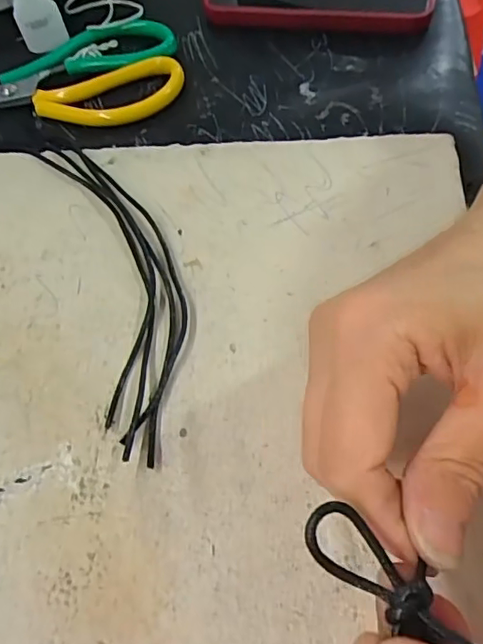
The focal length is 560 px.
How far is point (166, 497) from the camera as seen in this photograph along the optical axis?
22.8 centimetres

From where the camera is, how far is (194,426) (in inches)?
9.49

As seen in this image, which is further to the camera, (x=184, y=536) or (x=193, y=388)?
(x=193, y=388)

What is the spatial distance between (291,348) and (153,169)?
0.453 feet

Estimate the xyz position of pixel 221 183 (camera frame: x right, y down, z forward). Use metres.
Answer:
(-0.011, -0.076, 0.310)

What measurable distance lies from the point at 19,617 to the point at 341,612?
120 mm

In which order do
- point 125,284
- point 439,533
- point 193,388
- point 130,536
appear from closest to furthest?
point 439,533 → point 130,536 → point 193,388 → point 125,284

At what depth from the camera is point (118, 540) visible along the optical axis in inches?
8.73

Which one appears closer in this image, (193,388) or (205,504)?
(205,504)

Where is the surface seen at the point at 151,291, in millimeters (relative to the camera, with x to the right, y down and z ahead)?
(-44, -15, 277)

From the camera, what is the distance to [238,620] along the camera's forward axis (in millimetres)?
203

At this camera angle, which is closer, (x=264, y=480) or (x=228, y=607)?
(x=228, y=607)

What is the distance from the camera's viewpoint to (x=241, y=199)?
302 millimetres

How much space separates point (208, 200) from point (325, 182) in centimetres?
6.4

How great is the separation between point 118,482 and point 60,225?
0.485ft

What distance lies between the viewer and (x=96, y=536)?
0.732 feet

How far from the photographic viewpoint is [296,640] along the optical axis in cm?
19.8

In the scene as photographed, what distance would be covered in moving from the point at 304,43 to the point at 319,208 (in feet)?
0.591

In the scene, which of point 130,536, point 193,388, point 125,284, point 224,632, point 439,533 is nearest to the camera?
point 439,533

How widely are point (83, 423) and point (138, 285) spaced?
0.242 feet

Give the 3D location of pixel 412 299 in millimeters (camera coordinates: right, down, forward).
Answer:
(47, -6, 153)

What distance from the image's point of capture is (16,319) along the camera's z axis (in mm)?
278

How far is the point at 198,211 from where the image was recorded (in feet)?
0.988
